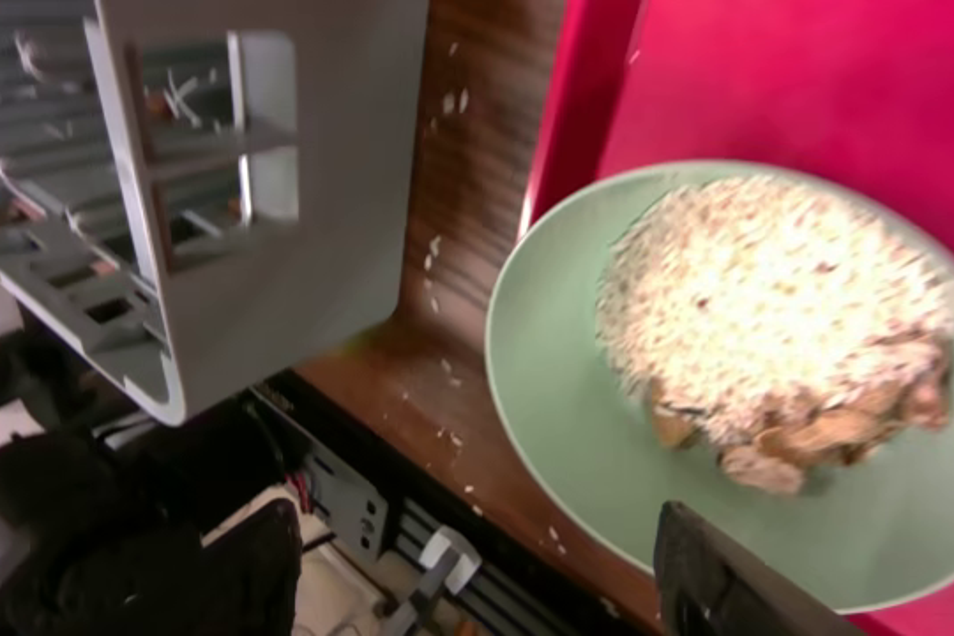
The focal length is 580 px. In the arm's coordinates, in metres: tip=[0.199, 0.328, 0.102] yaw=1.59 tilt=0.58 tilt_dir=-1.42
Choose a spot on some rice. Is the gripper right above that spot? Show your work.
Rice: pixel (762, 281)
Where the gripper would land: (672, 291)
Gap right in the image ~ 0.024 m
Gap up in the image ~ 0.010 m
Image right, in the arm's axes = (cos(yaw), sin(yaw)) = (cos(1.59), sin(1.59)) = (-0.019, 1.000)
Image up, in the arm's axes = (-sin(yaw), cos(yaw)) = (-1.000, -0.019)
Move = gap right * image right + gap up * image up = 0.024 * (-0.019, 1.000) + 0.010 * (-1.000, -0.019) = (-0.010, 0.024) m
New position = tip + move = (0.199, 0.328) + (-0.010, 0.024) = (0.189, 0.352) m
Length of the move = sqrt((-0.010)**2 + 0.024**2) = 0.026 m
Lined up (within 0.02 m)? 0.026 >= 0.02, so no
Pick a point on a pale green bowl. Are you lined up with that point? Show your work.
Pale green bowl: pixel (889, 532)
Where the gripper would land: (672, 291)
Gap right in the image ~ 0.072 m
Gap up in the image ~ -0.050 m
Image right, in the arm's axes = (cos(yaw), sin(yaw)) = (cos(1.59), sin(1.59)) = (-0.019, 1.000)
Image up, in the arm's axes = (-sin(yaw), cos(yaw)) = (-1.000, -0.019)
Move = gap right * image right + gap up * image up = 0.072 * (-0.019, 1.000) + (-0.050) * (-1.000, -0.019) = (0.049, 0.073) m
New position = tip + move = (0.199, 0.328) + (0.049, 0.073) = (0.248, 0.401) m
Length of the move = sqrt(0.049**2 + 0.073**2) = 0.088 m
Lined up (within 0.02 m)? 0.088 >= 0.02, so no
